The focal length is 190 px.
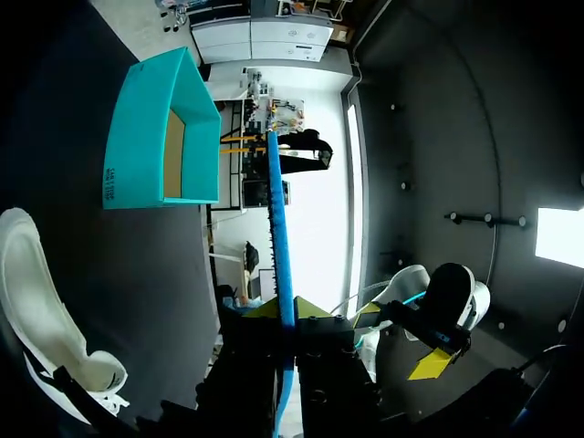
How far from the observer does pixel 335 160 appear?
317.2 cm

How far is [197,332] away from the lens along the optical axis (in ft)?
1.946

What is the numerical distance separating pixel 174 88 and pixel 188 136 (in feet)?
0.783

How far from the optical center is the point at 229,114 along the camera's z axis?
277.6 cm

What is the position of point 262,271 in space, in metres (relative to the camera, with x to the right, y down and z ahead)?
(-0.453, 0.777, 3.050)

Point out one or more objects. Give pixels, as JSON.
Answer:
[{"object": "white shoe", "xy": [36, 301]}, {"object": "insole", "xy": [277, 245]}]

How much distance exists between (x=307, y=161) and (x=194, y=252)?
6.146 feet

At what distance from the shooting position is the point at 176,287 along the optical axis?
1.629ft

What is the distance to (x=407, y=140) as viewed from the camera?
2511 millimetres

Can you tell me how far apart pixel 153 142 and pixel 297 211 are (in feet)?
9.559

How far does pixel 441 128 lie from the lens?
1.737 metres

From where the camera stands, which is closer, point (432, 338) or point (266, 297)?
point (432, 338)

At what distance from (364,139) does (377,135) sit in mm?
361

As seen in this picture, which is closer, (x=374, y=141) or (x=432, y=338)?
(x=432, y=338)

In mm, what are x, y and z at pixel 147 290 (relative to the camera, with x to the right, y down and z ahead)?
(-331, 155, 337)

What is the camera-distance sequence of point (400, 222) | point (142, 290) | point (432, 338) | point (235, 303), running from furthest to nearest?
point (400, 222), point (235, 303), point (142, 290), point (432, 338)

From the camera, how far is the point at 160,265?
0.415 metres

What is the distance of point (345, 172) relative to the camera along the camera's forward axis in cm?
321.8
